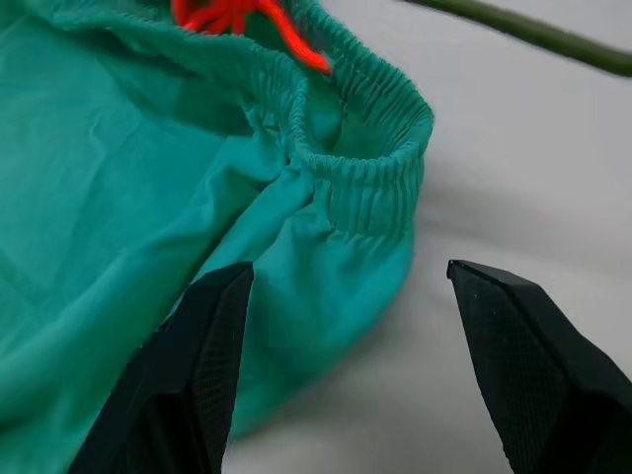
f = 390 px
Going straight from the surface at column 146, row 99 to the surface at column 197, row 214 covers 6.5 centimeters.
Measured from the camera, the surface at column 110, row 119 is 15.8 centimeters away.
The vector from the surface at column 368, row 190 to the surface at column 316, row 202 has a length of 1.6 centimeters.
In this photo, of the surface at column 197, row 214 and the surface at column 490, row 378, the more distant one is the surface at column 197, row 214.
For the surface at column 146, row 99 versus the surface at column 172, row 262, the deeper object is the surface at column 146, row 99.
